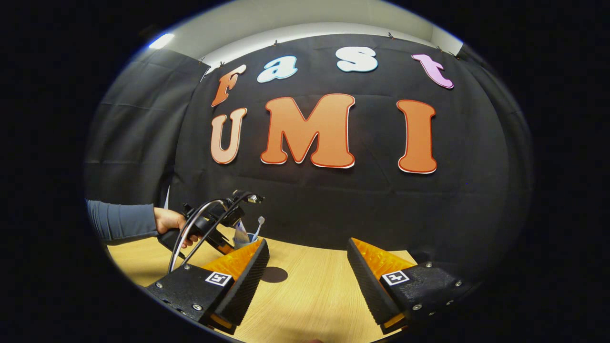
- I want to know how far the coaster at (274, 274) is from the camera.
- 35.4 cm.
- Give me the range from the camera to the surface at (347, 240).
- 51.3 cm.
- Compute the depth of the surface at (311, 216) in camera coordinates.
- 54.1 cm.
